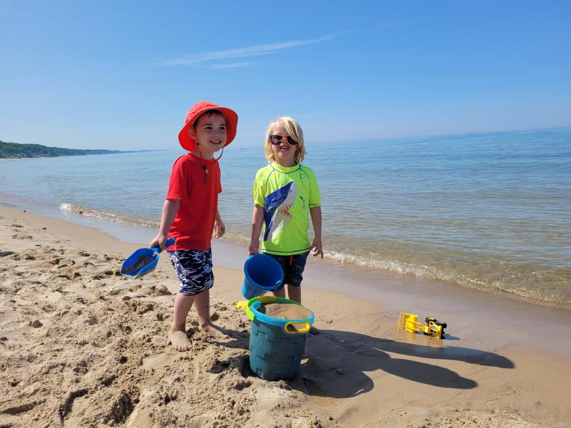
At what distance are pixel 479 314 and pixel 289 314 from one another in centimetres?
243

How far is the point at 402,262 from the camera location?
563 centimetres

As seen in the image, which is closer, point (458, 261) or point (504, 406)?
point (504, 406)

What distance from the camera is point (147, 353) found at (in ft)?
9.30

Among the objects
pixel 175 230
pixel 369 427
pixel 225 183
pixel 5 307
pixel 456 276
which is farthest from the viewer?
pixel 225 183

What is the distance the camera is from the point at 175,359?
9.00 ft

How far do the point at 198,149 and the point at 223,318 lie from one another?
165 cm

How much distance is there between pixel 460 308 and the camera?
4.08 metres

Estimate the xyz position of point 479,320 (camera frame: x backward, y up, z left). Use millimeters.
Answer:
(-3764, -1064, -1941)

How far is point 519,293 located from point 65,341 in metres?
4.73

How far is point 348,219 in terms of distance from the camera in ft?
28.2

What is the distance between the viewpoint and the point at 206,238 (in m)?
2.98

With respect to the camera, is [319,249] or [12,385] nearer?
[12,385]

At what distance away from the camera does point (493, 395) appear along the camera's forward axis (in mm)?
2500

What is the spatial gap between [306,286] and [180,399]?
2.66 meters

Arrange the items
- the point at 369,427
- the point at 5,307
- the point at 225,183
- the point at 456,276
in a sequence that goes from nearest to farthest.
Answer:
the point at 369,427 < the point at 5,307 < the point at 456,276 < the point at 225,183

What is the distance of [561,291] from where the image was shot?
174 inches

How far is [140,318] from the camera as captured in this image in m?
3.46

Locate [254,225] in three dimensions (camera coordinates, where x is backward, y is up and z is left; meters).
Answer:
(-3.19, -0.10, 0.26)

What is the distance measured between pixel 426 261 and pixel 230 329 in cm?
339

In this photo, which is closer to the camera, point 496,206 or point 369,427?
point 369,427

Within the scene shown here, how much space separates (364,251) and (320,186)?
9332 millimetres

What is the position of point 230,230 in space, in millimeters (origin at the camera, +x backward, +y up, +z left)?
(-8086, -365, 1185)
